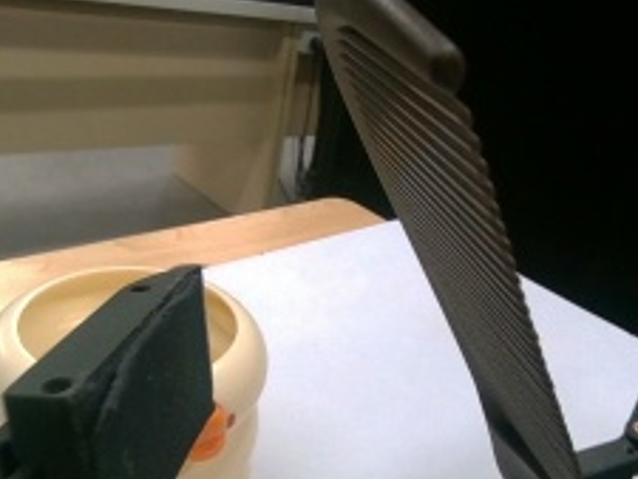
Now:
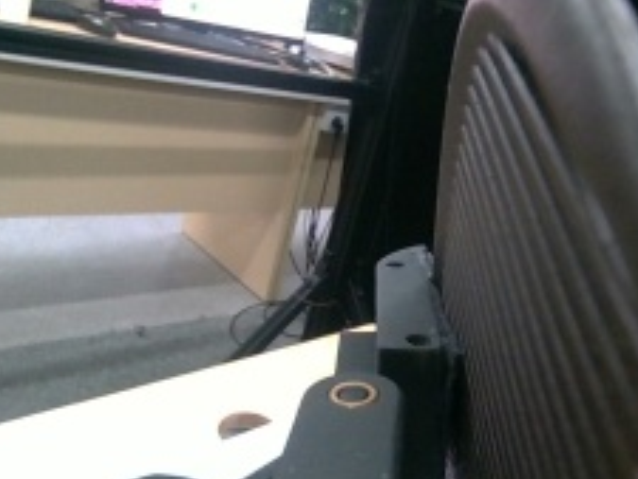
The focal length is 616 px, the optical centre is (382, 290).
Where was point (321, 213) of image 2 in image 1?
[307, 141]
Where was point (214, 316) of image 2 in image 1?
hidden
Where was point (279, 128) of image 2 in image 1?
[256, 53]
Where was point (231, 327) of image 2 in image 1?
hidden
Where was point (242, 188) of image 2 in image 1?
[224, 117]
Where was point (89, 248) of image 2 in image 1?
[79, 192]
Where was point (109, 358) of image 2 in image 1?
hidden
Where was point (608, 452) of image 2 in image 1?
on the gripper
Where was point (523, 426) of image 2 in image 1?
on the gripper
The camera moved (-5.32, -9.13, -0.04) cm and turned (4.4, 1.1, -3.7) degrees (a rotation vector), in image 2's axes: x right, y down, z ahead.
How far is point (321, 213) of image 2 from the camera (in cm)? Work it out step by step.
Same point in image 1: (307, 141)
Lens distortion: small
Corrected for the turn = (307, 141) rotated by (-4.4, -1.1, 3.7) degrees = (304, 185)
Parallax in y = 185 - 213 = -28 px
Pixels from centre = 185 - 290 = -105 px
Depth = (focal length × move down - pixels from centre × move ahead) / parallax = (616 × (-9.13) - (-105) × (-0.04)) / (-28) = (-5624.08 - 4.2) / (-28) = -5628.28 / (-28) = 201.0 cm
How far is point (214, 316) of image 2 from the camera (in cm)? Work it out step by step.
Same point in image 1: hidden, so can't triangulate
Estimated depth ≈ 186.3 cm
